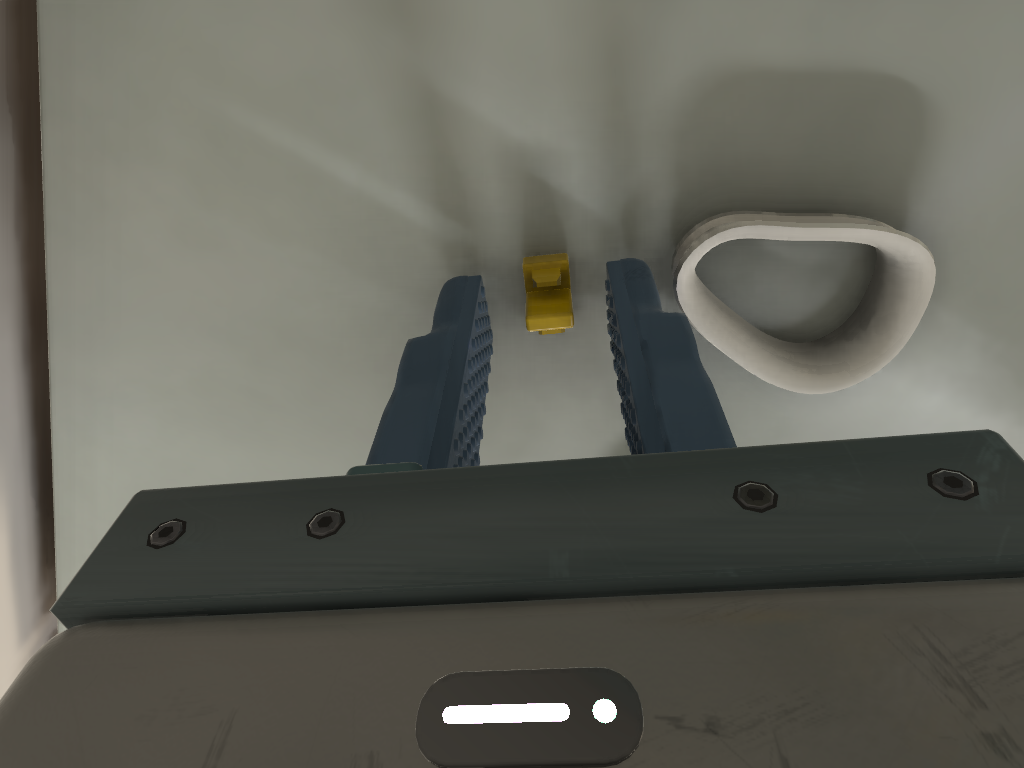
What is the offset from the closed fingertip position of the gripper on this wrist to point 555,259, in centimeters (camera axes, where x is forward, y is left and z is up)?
(-0.3, -0.2, 1.0)

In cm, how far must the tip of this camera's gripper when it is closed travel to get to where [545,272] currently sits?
0.8

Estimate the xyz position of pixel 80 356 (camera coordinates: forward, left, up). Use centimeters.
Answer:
(18.7, 13.0, 0.8)

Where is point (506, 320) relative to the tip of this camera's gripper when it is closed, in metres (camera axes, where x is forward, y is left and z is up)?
(0.013, 0.011, -0.004)

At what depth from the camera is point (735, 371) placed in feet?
0.600

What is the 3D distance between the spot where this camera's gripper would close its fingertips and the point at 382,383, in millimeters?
60

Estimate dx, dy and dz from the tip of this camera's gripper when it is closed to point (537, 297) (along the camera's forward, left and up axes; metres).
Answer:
(-0.002, 0.003, 0.001)

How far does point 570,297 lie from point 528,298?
0.011 m

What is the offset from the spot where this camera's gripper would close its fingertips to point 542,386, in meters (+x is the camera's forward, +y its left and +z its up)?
(0.026, 0.000, -0.022)

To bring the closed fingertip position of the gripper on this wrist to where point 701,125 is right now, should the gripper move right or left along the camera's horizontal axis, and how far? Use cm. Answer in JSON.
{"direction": "right", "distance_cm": 3.5}

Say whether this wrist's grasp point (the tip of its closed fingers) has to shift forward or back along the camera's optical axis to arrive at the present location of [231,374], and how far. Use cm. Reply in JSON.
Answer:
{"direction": "forward", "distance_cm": 2.7}

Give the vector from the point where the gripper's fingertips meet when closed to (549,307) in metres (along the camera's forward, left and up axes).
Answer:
(-0.007, 0.000, -0.002)

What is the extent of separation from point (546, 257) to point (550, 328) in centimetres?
2.0

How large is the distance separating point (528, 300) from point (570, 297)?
0.43 inches

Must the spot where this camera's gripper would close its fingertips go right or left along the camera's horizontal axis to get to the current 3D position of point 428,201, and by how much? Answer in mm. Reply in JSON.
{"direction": "left", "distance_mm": 30}

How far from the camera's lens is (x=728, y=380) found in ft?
0.606

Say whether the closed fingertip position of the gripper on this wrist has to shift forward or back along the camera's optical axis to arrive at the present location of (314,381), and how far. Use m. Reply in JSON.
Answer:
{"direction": "forward", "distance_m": 0.027}

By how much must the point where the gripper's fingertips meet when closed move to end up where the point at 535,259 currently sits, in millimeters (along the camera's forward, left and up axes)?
(-1, 3, 11)

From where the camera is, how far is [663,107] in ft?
0.463

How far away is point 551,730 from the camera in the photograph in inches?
1.99
